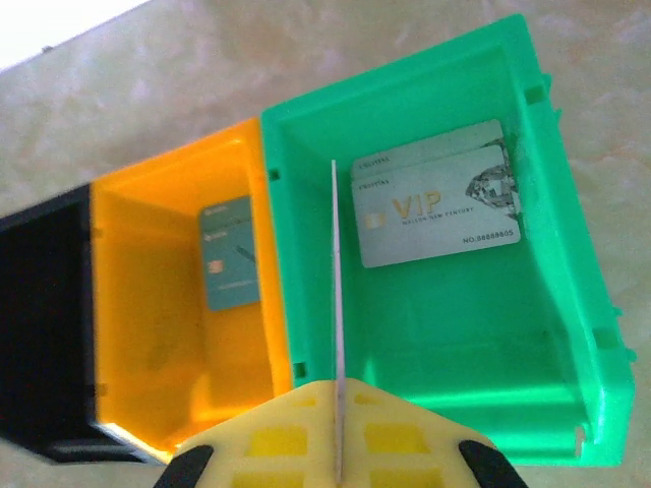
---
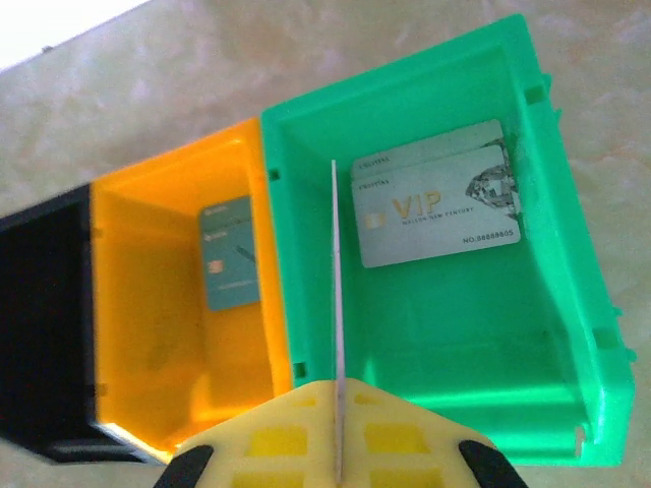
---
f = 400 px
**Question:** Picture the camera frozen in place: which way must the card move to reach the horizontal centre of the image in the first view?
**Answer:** left

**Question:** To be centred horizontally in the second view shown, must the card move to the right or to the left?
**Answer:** left

